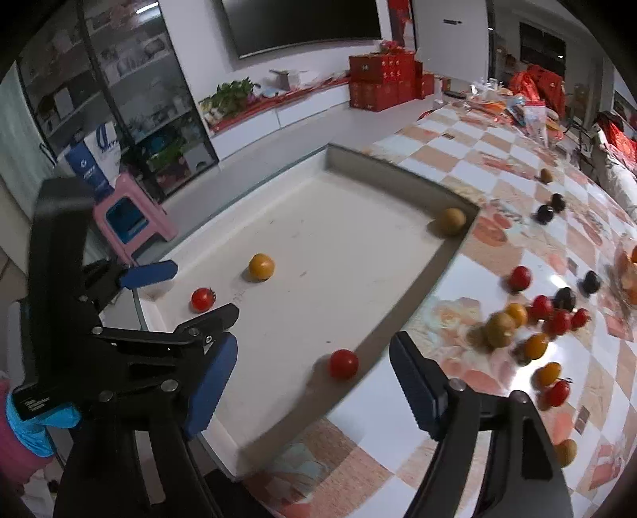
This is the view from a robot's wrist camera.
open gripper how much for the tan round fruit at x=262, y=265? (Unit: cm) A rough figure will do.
About 2 cm across.
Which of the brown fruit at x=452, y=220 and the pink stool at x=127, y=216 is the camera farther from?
The more distant is the pink stool.
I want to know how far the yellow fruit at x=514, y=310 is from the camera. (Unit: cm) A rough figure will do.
Around 14 cm.
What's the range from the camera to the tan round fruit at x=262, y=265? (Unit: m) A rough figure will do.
About 0.20 m.
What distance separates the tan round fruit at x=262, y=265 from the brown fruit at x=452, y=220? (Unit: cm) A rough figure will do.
18 cm or so.
